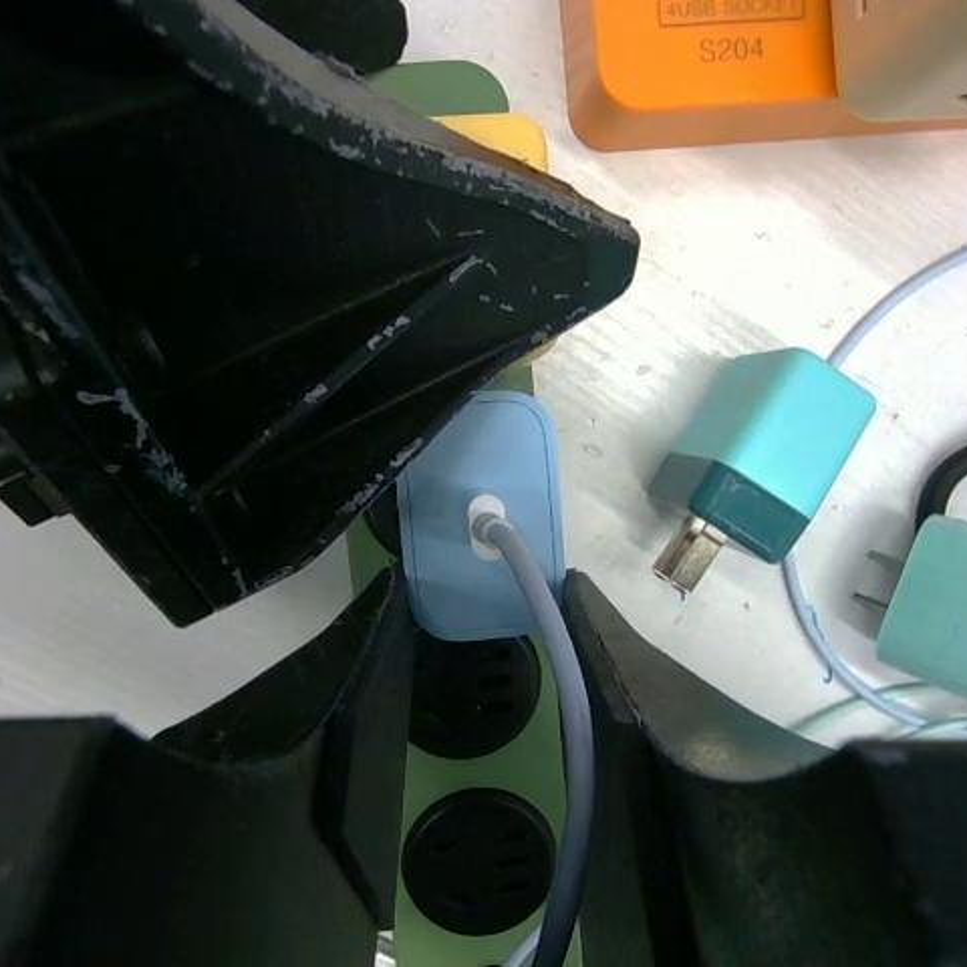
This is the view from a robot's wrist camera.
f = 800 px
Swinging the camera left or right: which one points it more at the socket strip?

right

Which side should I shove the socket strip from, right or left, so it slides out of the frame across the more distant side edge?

right

